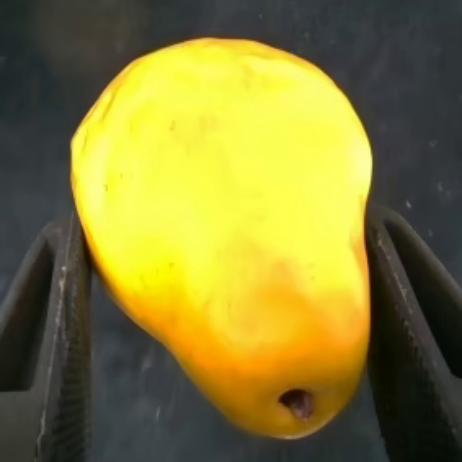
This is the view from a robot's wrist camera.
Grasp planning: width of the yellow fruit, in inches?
1.9
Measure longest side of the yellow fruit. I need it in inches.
2.8
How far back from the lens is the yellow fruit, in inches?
3.5
